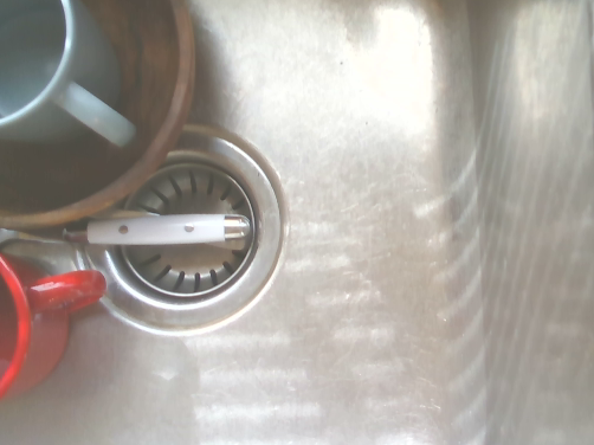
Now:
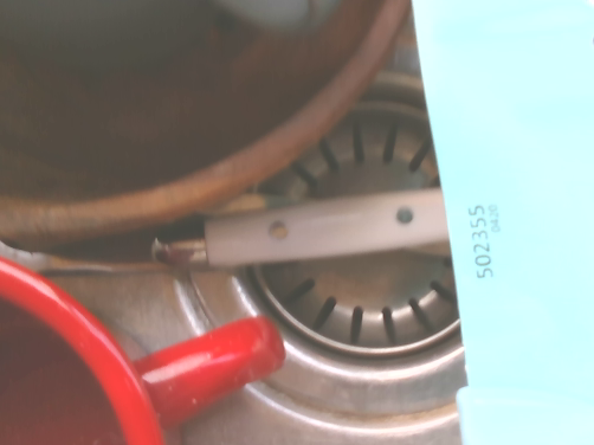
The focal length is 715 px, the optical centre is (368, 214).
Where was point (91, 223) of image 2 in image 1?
[20, 225]
